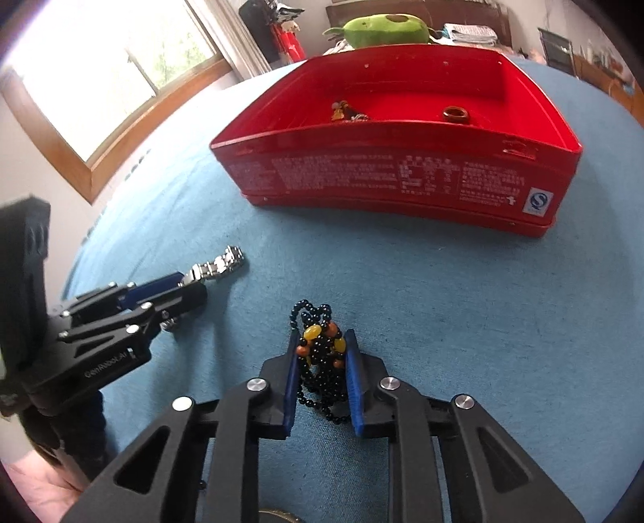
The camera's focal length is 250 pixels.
From the look of it, the open red tin at (382, 177) is 132 mm from the camera.
Between the point at (280, 134) and the point at (309, 213), the one lying at greater depth is the point at (309, 213).
Depth-wise, of the point at (451, 108) and the point at (460, 291), the nearer is the point at (460, 291).
